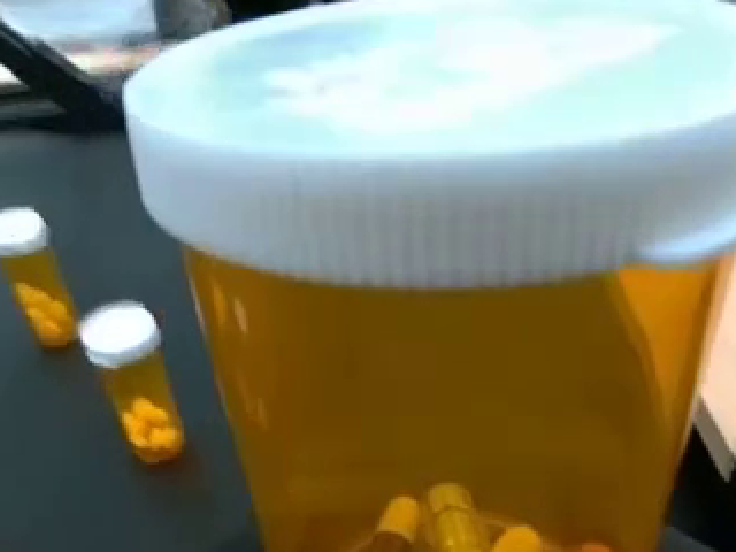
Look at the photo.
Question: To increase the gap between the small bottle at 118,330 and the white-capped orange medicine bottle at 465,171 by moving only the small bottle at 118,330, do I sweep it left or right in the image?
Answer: Left

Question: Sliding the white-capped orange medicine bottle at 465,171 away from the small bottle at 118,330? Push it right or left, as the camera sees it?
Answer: Right

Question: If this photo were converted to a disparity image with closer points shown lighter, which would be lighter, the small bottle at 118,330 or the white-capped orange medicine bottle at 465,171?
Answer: The white-capped orange medicine bottle

